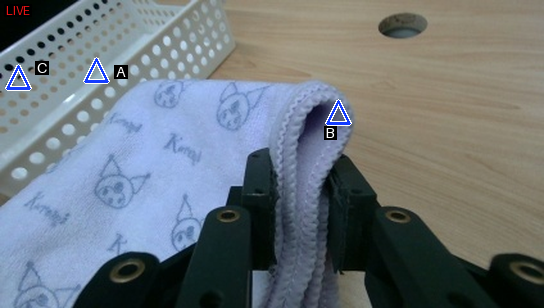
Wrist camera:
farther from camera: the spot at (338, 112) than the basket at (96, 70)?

no

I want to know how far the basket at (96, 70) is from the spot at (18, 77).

8.8 centimeters

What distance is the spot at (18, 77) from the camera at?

34.5 centimeters

